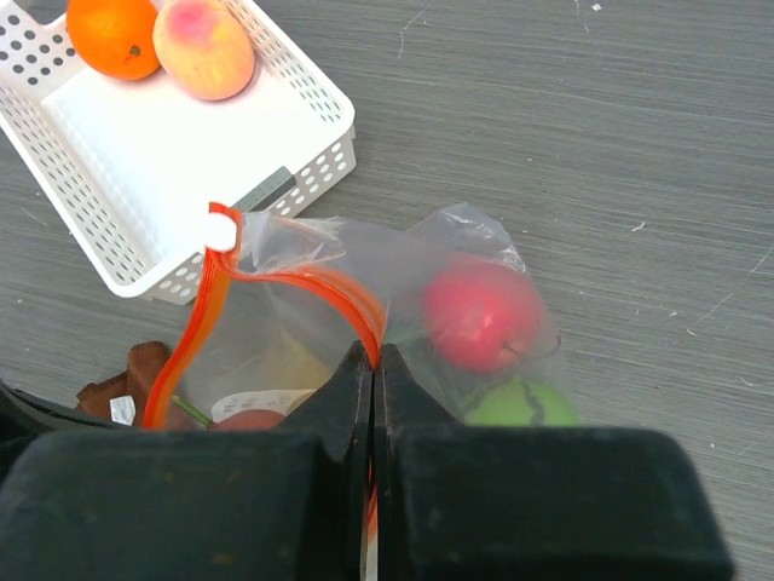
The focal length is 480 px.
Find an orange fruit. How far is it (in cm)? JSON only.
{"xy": [111, 30], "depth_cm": 39.7}
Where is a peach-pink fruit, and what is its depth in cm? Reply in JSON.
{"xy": [202, 45], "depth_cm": 38.1}
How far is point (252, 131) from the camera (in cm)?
42.8
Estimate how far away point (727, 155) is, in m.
0.383
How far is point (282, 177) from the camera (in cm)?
32.5
